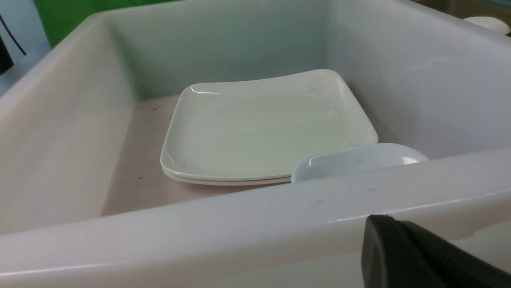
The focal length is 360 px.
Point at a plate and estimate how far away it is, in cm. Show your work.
Position in the image: (263, 128)
Endpoints: (164, 141), (368, 118)
Span in the image = √((368 − 164)² + (141 − 118)²) = 205 px
Physical span ≈ 24.5 cm
Depth = focal length × physical span / span in the image = 360 × 24.5 / 205 = 43.0 cm
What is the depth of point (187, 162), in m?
0.411
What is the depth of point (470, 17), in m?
0.572
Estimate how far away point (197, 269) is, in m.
0.144
